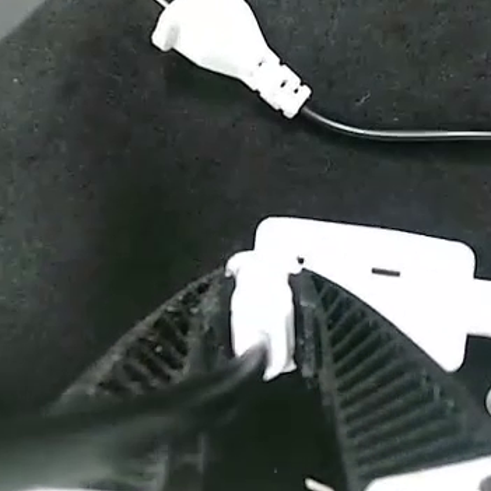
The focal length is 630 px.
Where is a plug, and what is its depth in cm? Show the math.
Pixel: (209, 23)
Opposite edges: (184, 55), (251, 8)
Size in the image = sqrt((251 - 184)**2 + (55 - 8)**2) = 82 px
Real size ~ 2.0 cm
Depth = focal length * real size / size in the image = 630 * 2.0 / 82 = 15.4 cm
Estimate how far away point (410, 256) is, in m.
0.138
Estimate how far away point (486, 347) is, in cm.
15.9
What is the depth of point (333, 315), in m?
0.120
